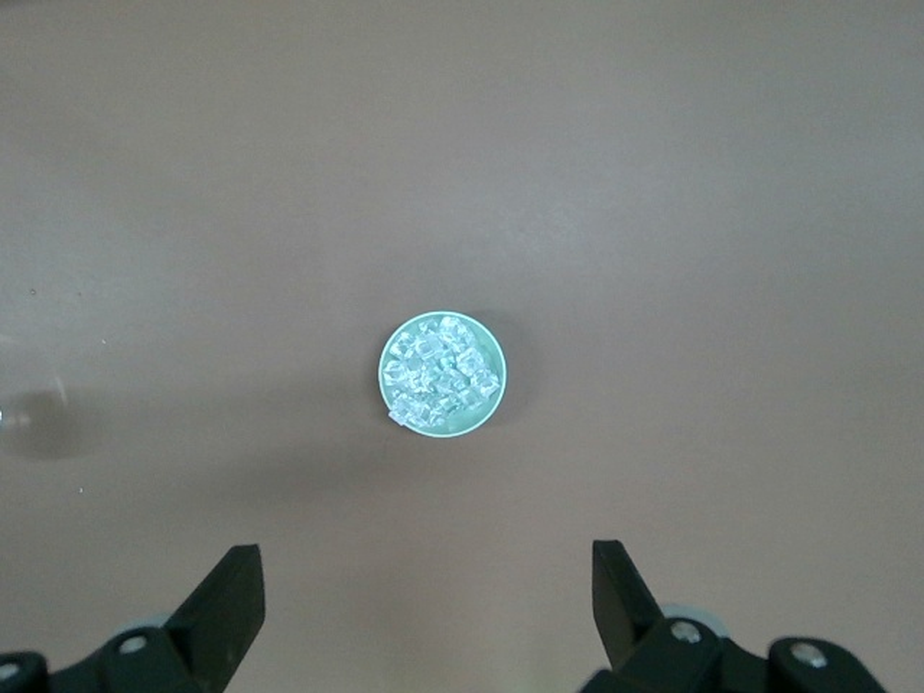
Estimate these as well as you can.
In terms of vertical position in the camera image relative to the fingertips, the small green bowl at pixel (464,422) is further up.
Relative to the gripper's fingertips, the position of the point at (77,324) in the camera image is higher.
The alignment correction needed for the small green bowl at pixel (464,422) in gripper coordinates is 1.3 cm right and 6.9 cm down.
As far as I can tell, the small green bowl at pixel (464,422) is 60.0 cm from the camera.
